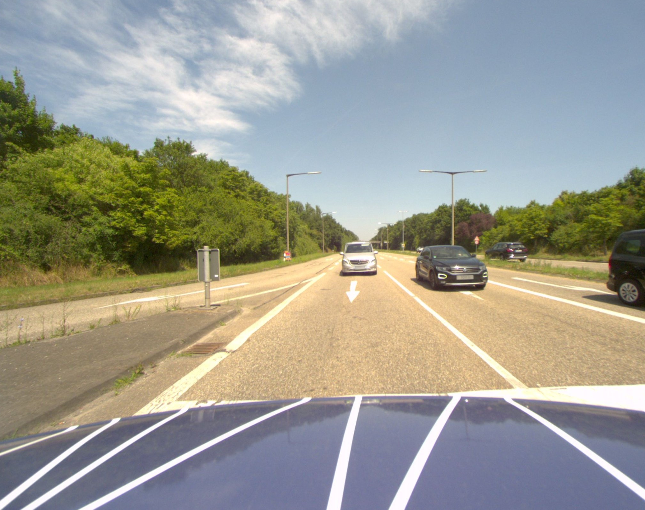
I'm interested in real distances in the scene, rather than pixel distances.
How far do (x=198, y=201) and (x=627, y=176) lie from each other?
160ft

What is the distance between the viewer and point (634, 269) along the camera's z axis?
5.74 m

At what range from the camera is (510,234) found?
44203mm

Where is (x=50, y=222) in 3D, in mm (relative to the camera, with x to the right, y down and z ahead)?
(-13439, -1618, 16500)

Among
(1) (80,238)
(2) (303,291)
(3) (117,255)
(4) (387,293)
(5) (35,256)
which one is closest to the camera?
(4) (387,293)

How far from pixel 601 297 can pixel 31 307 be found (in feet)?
54.5

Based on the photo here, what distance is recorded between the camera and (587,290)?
339 inches

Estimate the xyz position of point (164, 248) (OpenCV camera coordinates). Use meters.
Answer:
(-9.62, -0.41, 19.61)

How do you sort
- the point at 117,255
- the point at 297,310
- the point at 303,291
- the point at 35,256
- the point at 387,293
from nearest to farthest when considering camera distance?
the point at 297,310 → the point at 387,293 → the point at 303,291 → the point at 35,256 → the point at 117,255

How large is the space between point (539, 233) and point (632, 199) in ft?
31.3

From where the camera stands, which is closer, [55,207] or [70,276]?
[70,276]

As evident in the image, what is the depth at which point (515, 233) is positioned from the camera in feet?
134

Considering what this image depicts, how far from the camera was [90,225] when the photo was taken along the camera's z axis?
1836cm

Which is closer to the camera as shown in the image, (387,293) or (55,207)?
(387,293)

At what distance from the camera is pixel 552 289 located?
904 cm

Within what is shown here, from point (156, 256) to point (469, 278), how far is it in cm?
2084

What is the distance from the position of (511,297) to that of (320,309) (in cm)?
576

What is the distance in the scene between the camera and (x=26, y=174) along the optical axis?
684 inches

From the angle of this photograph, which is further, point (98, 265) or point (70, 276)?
point (98, 265)

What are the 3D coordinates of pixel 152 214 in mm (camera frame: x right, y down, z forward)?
(-9629, -2347, 18201)

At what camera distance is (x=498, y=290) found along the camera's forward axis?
9.36 metres

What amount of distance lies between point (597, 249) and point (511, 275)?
24.5 meters

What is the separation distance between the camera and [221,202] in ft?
88.4
